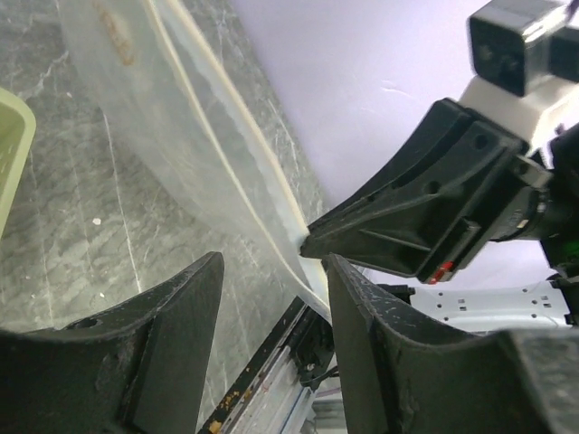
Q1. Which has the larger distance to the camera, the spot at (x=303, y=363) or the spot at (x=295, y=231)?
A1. I think the spot at (x=303, y=363).

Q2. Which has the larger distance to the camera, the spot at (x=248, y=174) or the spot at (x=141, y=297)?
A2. I think the spot at (x=248, y=174).

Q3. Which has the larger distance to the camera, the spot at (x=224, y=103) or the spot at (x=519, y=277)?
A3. I think the spot at (x=519, y=277).

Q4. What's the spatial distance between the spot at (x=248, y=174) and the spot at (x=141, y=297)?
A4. approx 0.096 m

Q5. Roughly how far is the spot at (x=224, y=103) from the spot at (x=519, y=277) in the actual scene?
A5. approx 0.750 m

